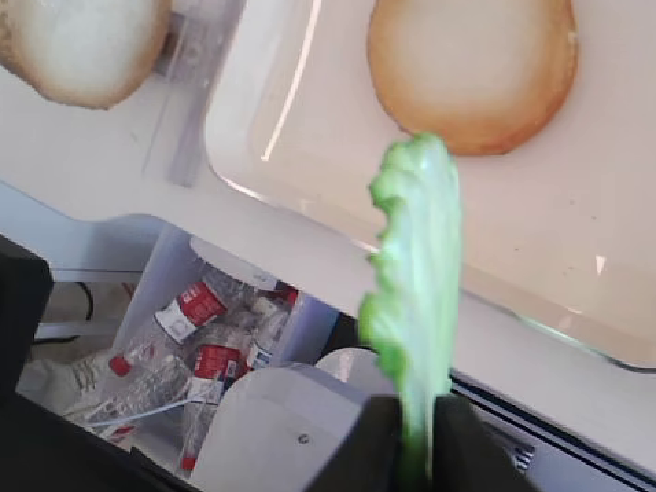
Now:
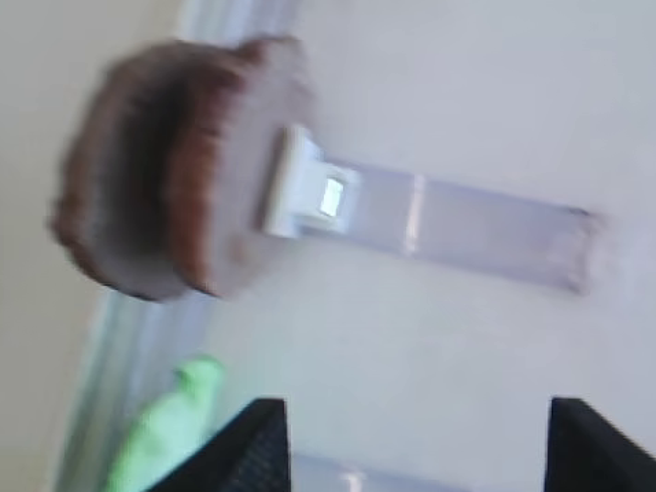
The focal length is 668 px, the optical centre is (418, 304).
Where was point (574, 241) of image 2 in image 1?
out of view
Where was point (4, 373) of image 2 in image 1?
[647, 191]
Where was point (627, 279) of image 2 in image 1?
out of view
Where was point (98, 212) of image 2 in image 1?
out of view
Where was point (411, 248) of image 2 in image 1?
out of view
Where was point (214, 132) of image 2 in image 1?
out of view
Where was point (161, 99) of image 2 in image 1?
out of view
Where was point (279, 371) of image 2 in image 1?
out of view
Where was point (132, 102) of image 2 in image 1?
out of view
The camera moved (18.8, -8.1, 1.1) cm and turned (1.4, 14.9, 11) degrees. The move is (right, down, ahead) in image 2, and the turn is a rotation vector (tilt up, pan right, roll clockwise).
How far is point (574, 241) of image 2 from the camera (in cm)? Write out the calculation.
Match in image 1: out of view, so can't triangulate
Depth by eye ~ 27.0 cm
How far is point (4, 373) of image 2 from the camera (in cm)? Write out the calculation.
Match in image 1: (647, 191)
Lens distortion: small
With the camera's turn undone = (647, 191) rotated by (-1.4, -14.9, -11) degrees = (443, 189)
Shift in x = 443 - 4 = 439 px
Pixels from centre = 443 - 418 = 25 px
Depth = (focal length * move right - pixels from centre * move ahead) / shift = (668 * 18.8 - 25 * 1.1) / 439 = (12558.4 - 27.5) / 439 = 12530.9 / 439 = 28.5 cm
